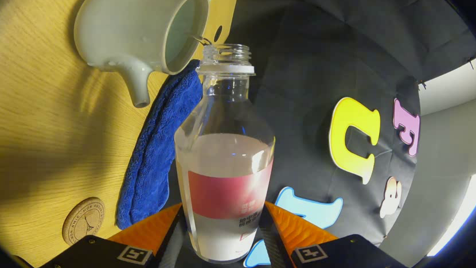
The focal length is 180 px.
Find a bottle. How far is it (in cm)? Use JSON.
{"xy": [223, 136], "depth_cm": 8.7}
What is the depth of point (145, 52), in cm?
6.1
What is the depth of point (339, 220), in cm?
49.7
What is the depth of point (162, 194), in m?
0.239
